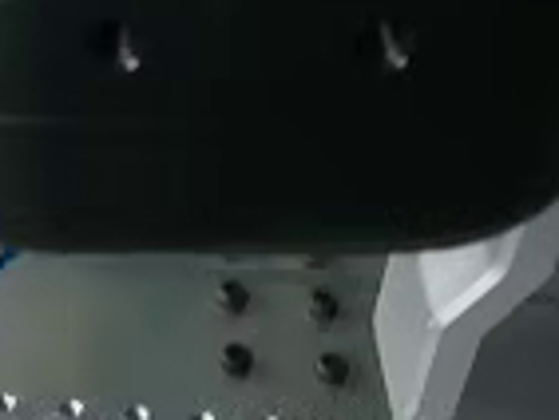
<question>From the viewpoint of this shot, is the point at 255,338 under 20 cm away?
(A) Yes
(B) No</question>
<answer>B</answer>
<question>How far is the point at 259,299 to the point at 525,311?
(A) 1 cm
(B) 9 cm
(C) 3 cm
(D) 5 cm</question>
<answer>B</answer>
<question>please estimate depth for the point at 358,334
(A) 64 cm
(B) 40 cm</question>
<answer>B</answer>
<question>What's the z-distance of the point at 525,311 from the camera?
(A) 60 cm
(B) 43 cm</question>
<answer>B</answer>
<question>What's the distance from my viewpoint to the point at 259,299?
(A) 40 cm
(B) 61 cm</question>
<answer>A</answer>
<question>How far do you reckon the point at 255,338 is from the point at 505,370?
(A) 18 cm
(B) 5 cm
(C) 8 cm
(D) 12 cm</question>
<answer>C</answer>
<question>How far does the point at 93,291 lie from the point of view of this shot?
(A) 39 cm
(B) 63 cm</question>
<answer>A</answer>
